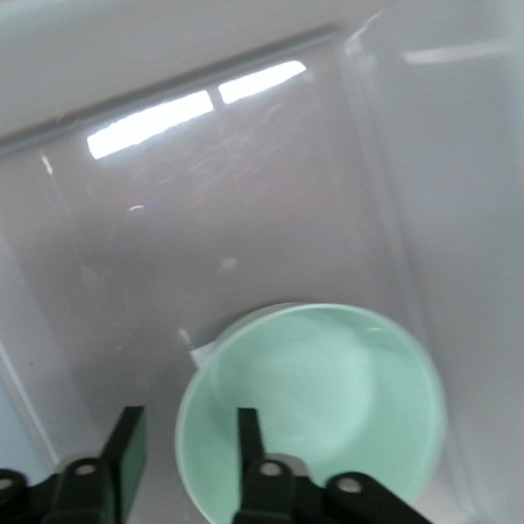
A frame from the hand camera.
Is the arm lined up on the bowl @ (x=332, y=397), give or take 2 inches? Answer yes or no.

no

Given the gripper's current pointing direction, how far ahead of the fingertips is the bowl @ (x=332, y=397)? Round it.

3 inches

